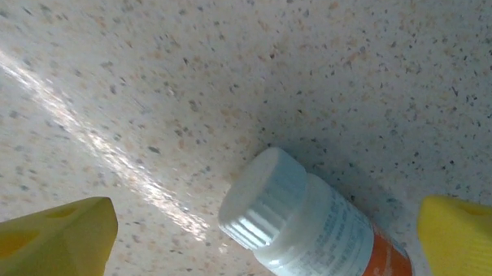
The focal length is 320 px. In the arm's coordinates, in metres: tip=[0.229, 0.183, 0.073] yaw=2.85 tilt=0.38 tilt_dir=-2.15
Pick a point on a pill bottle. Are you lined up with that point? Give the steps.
Pill bottle: pixel (310, 233)
Going straight down, the gripper lands at: (255, 172)
Offset right in the picture ≈ 0.019 m
Offset up in the picture ≈ -0.020 m
Picture right, in the arm's axes = (cos(yaw), sin(yaw)) = (cos(2.85), sin(2.85)) = (-0.958, 0.287)
Picture up, in the arm's axes = (-sin(yaw), cos(yaw)) = (-0.287, -0.958)
Move = offset right × picture right + offset up × picture up = 0.019 × (-0.958, 0.287) + (-0.020) × (-0.287, -0.958) = (-0.012, 0.025) m
Goal = tip + move = (0.229, 0.183) + (-0.012, 0.025) = (0.217, 0.208) m
Length of the move = √((-0.012)² + 0.025²) = 0.028 m
Lined up (within 0.02 m)? 0.028 ≥ 0.02, so no
